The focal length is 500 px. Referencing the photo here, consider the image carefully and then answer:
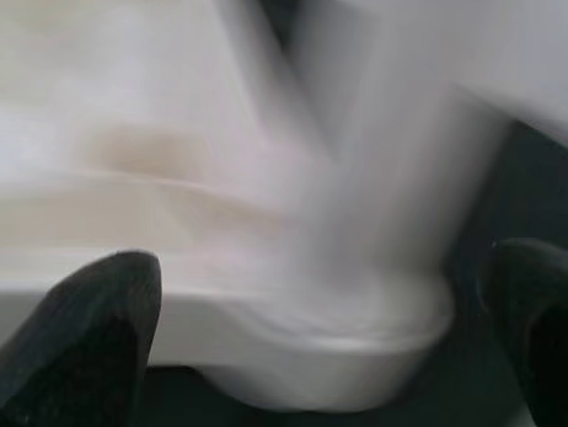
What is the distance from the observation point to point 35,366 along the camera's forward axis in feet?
0.203

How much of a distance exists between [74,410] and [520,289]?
7.2 cm

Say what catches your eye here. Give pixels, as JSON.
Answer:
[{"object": "white table", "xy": [319, 352]}]

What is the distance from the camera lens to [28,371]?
0.061 metres

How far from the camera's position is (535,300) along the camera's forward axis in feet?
0.269

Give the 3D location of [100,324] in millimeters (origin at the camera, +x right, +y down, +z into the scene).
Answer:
(-27, 16, 72)

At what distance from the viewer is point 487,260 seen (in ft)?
0.319

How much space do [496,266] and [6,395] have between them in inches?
3.21

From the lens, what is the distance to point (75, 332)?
6.8cm

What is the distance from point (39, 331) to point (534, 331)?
0.075 metres

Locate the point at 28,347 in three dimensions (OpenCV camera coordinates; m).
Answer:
(-0.033, 0.017, 0.064)

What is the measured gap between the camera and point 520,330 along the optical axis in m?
0.085

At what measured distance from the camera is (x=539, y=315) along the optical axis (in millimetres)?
81

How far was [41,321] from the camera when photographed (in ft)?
0.226
